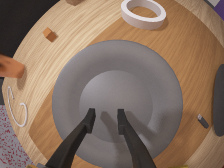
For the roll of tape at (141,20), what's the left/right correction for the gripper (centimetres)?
6.2 centimetres right.
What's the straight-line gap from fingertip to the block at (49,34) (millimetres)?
About 211 millimetres.
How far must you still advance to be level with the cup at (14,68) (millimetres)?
About 44 millimetres.
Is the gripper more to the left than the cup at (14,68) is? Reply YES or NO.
NO.
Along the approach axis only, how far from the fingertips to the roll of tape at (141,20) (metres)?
About 0.056 metres.
